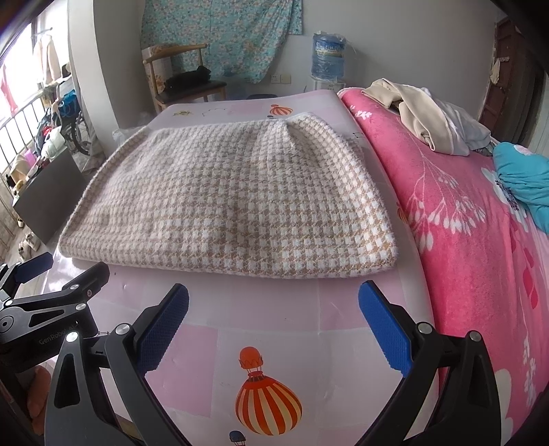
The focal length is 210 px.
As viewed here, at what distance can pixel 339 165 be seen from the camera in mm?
273

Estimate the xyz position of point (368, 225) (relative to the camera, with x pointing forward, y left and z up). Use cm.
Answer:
(21.4, -10.5, 0.2)

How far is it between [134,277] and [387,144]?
475mm

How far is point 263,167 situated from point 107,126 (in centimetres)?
163.8

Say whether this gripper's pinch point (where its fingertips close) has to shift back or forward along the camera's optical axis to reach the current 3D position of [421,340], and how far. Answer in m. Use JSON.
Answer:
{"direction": "back", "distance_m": 0.071}

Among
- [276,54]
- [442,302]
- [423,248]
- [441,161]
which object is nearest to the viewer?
[442,302]

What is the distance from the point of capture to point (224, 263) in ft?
0.658

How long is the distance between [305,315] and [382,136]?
37.9 cm

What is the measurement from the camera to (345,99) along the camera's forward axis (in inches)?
21.11

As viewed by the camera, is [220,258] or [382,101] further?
[382,101]

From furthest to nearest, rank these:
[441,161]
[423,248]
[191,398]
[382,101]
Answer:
[382,101], [441,161], [423,248], [191,398]

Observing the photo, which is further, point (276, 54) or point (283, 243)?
point (276, 54)

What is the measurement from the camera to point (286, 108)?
1.673ft

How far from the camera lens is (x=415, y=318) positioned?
16.7cm

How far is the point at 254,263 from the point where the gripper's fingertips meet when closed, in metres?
0.074

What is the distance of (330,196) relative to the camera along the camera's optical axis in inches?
9.55

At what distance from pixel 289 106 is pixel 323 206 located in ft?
1.373

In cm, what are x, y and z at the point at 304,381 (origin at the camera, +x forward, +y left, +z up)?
(15.3, -2.9, -14.0)

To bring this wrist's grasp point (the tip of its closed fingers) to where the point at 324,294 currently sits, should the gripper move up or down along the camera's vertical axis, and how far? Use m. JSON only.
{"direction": "down", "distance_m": 0.033}

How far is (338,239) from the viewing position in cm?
22.1

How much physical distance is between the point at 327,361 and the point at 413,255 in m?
0.161

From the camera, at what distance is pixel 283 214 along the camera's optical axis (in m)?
0.229

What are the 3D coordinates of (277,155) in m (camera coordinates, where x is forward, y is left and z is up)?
(0.271, -0.008, 0.096)

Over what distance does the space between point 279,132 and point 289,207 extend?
0.459 feet

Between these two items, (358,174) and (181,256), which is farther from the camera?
(358,174)

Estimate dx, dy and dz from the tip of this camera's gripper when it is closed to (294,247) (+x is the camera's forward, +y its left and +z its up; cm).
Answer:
(8.4, -2.2, 1.6)

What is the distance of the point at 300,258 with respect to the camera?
206 millimetres
